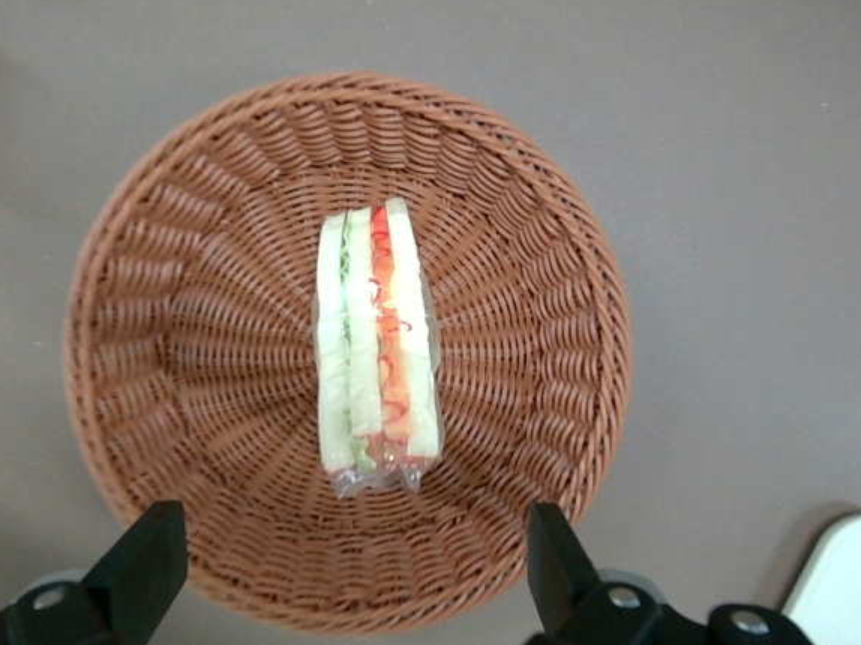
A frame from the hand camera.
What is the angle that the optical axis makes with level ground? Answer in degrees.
85 degrees

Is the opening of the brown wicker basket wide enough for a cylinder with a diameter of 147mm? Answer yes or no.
yes

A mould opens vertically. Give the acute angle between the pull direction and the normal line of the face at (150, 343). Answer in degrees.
58 degrees

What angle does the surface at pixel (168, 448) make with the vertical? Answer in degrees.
34 degrees

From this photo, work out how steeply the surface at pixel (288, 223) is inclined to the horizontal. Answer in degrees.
1 degree

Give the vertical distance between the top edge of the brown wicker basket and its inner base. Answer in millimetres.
49mm

